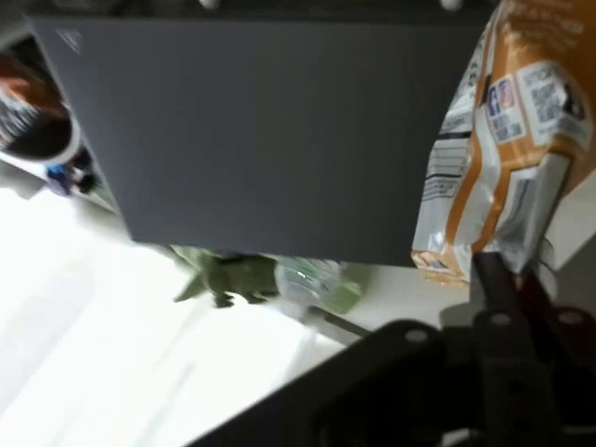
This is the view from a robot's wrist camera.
[request] Can you estimate how far pixel (151, 408) is from the packet located at (562, 49)?
1. 85.3 centimeters 2. 347.1 centimeters 3. 172.1 centimeters 4. 700.1 centimeters
[reply] 1
[request] Can you estimate how far pixel (536, 243) is from pixel (539, 413)?
1. 4.7 centimeters 2. 7.2 centimeters
[reply] 2
[request] Can you estimate how far pixel (313, 123) is from pixel (425, 66)?
1. 9.2 centimeters 2. 42.0 centimeters 3. 19.7 centimeters
[reply] 1
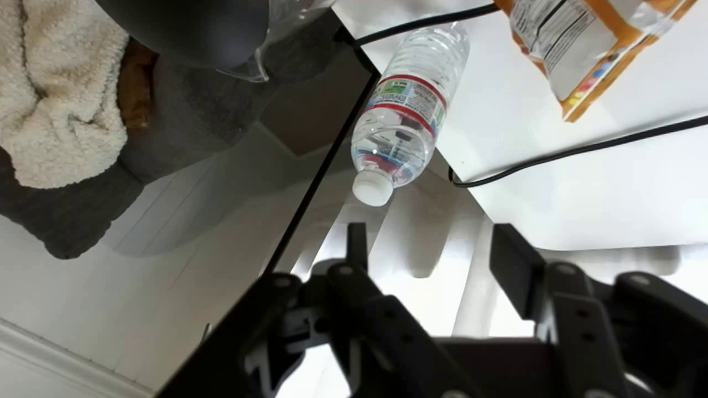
[request] Can you estimate how far pixel (283, 332) is from pixel (184, 356)?
1. 260.8 centimeters 2. 163.0 centimeters
[reply] 2
[request] Can you estimate how far pixel (152, 320) is from pixel (227, 187)?
1. 37.2 centimeters 2. 61.8 centimeters 3. 102.9 centimeters 4. 171.2 centimeters
[reply] 2
[request] Can you estimate how far pixel (273, 141) is from pixel (606, 200)?
1. 93.3 centimeters 2. 171.4 centimeters 3. 578.9 centimeters 4. 315.0 centimeters
[reply] 2
